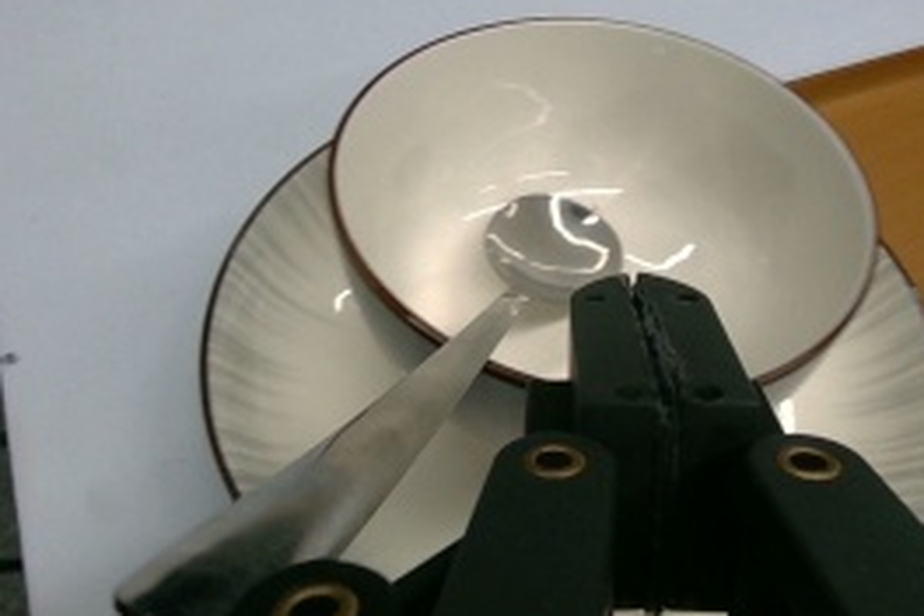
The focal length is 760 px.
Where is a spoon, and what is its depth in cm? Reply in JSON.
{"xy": [575, 239], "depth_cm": 19.8}
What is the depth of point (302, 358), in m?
0.19
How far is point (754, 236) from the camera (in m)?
0.19
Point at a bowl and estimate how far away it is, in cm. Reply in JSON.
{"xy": [607, 113], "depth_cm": 20.3}
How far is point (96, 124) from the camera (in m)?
0.25
